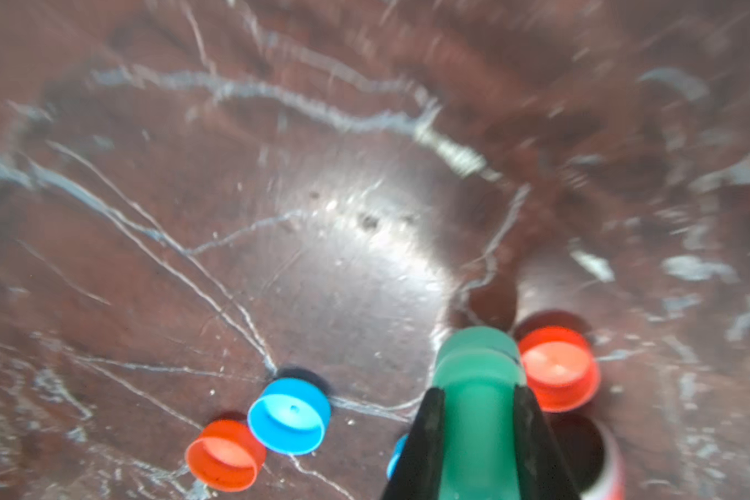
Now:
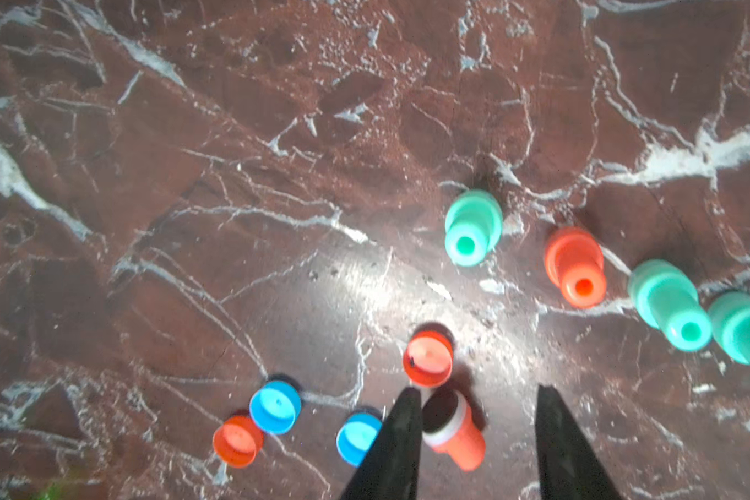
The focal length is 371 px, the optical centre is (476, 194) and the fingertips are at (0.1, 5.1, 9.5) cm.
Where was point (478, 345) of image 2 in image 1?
[636, 353]
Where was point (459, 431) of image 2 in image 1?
[613, 489]
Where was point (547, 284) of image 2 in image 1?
out of view
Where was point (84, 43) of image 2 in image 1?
out of view
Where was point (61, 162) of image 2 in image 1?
out of view
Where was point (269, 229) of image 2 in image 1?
[290, 131]
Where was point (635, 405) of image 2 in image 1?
out of view
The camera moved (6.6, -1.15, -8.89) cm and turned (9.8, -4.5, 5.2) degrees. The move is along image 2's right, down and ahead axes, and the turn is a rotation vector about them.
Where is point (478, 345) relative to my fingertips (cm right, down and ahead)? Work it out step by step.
In image 1: (636, 353)
Lens distortion: small
Without the rotation = (636, 353) rotated by (-9.8, 4.5, -5.2) degrees = (708, 424)
Parallax in x = 708 − 478 = 230 px
Pixels from centre = 708 − 476 = 232 px
Depth = (focal length × move right − pixels from centre × move ahead) ÷ parallax = (371 × 6.6 − 232 × (-8.89)) ÷ 230 = (2448.6 − (-2062.48)) ÷ 230 = 4511.08 ÷ 230 = 19.6 cm
Right of the camera ≈ 0.1 cm
Down from the camera ≈ 7.4 cm
From the fingertips = (right, down, depth) − fingertips = (0.1, 7.4, 19.6) − (0.1, 5.1, 9.5) = (0.0, 2.3, 10.1) cm
Would closing now pinch that exact spot? no
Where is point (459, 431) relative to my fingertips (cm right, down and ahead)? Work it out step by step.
In image 1: (613, 489)
Lens distortion: small
Without the rotation = (613, 489) rotated by (-9.8, 4.5, -5.2) degrees = (711, 607)
Parallax in x = 711 − 459 = 252 px
Pixels from centre = 711 − 476 = 235 px
Depth = (focal length × move right − pixels from centre × move ahead) ÷ parallax = (371 × 6.6 − 235 × (-8.89)) ÷ 252 = (2448.6 − (-2089.15)) ÷ 252 = 4537.75 ÷ 252 = 18.0 cm
Right of the camera ≈ -0.8 cm
Down from the camera ≈ 10.8 cm
From the fingertips = (right, down, depth) − fingertips = (-0.8, 10.8, 18.0) − (0.1, 5.1, 9.5) = (-0.9, 5.7, 8.5) cm
Would closing now pinch that exact spot? no
